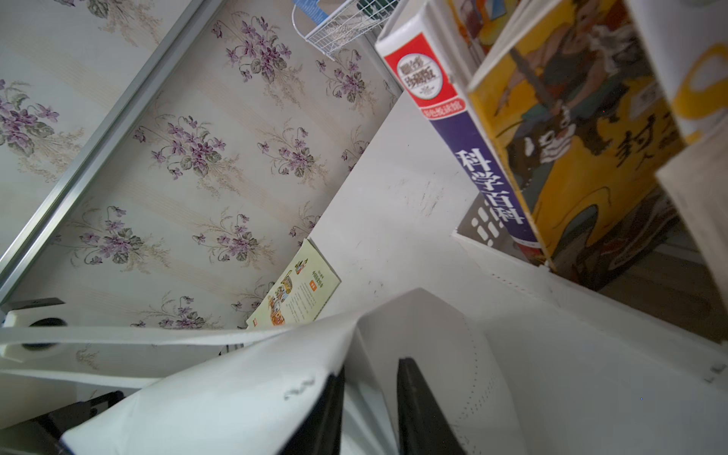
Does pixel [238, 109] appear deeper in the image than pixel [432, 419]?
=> yes
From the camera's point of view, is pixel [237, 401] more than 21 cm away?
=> no
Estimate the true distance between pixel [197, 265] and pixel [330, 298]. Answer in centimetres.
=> 33.6 cm
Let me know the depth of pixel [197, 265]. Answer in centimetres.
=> 56.8 cm
